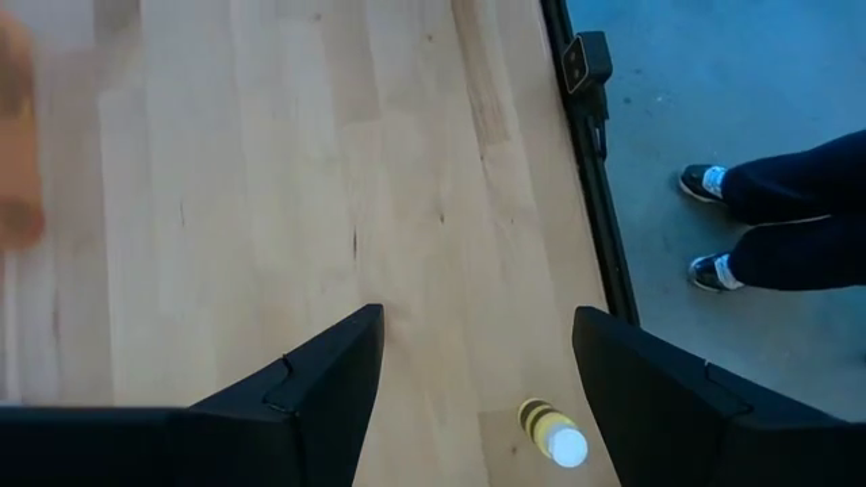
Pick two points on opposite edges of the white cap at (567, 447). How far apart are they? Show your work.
True span: about 2.8 cm
Edges: (548, 447), (587, 447)
Span in the image = 587 - 548 = 39 px
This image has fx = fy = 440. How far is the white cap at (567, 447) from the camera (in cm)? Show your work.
Depth = focal length * true span / span in the image = 440 * 2.8 / 39 = 31.6 cm
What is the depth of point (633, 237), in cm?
129.7
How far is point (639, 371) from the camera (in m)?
0.077
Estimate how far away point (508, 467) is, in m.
0.402
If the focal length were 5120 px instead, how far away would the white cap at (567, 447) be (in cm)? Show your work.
Depth = focal length * true span / span in the image = 5120 * 2.8 / 39 = 367.6 cm
